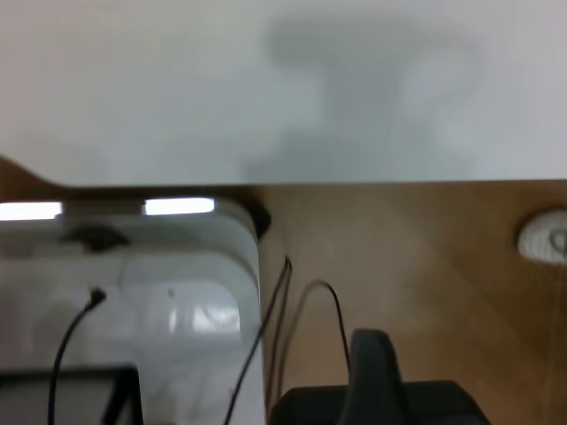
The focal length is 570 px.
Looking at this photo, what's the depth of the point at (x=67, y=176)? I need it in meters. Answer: The depth is 0.400 meters.
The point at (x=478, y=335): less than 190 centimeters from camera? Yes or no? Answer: yes
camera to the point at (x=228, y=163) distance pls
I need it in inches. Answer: Estimated at 16.0 inches.
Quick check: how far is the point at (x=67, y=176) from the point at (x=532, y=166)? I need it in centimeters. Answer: Close to 33.6 centimeters.
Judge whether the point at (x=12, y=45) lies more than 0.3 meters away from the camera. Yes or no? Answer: yes
